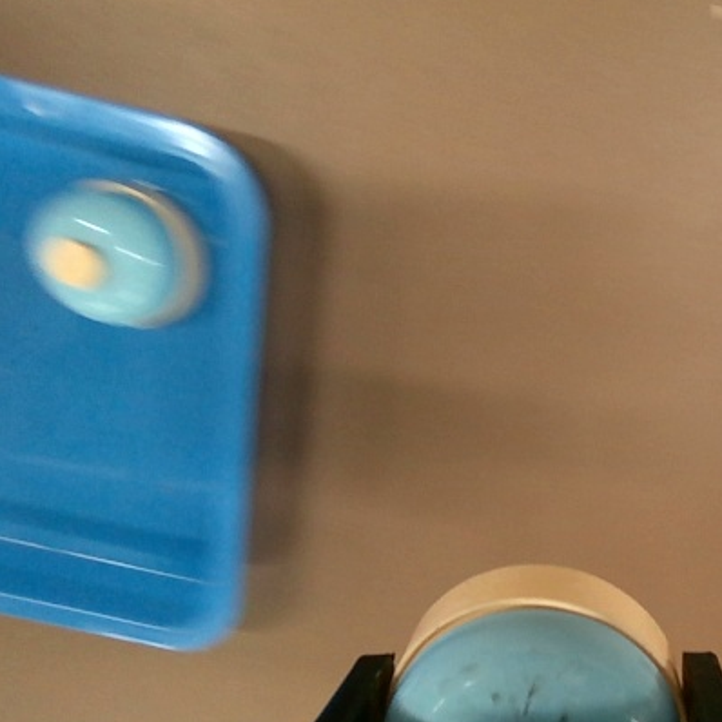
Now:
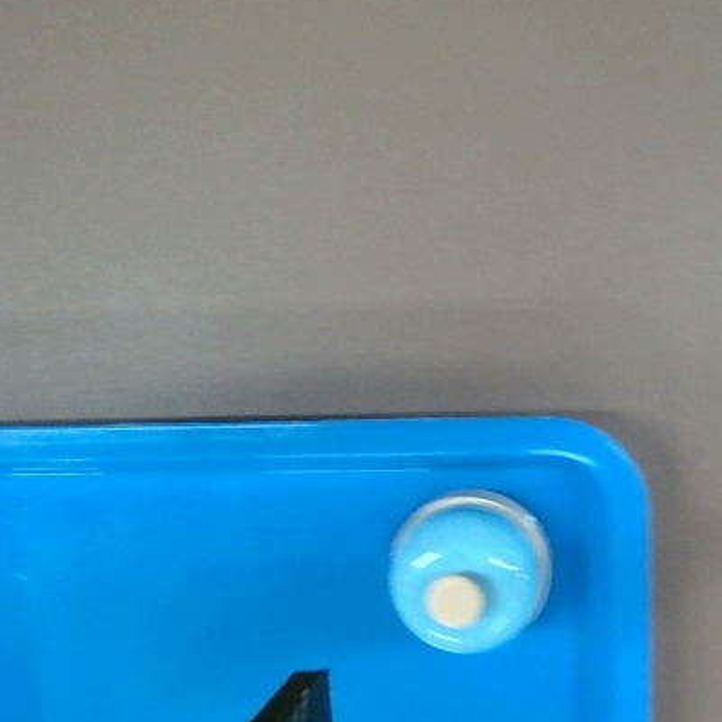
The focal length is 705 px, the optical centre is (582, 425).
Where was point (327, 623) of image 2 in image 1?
[5, 279]
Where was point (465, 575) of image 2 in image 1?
[88, 247]
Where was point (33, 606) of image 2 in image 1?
out of view
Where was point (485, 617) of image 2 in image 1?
[105, 288]
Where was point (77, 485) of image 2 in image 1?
out of view
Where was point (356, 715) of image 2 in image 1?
[29, 367]
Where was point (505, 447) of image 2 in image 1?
[138, 139]
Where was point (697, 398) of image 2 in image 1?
[349, 149]
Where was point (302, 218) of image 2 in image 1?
out of view
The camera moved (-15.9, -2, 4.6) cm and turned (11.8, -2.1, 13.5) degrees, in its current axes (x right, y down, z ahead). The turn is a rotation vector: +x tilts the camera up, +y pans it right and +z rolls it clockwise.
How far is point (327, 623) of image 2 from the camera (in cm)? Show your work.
In image 1: (5, 279)
Lens distortion: too large to triangulate
Estimated depth ≈ 30.4 cm
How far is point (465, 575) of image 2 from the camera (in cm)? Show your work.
In image 1: (88, 247)
Lens distortion: too large to triangulate
Estimated depth ≈ 25.8 cm
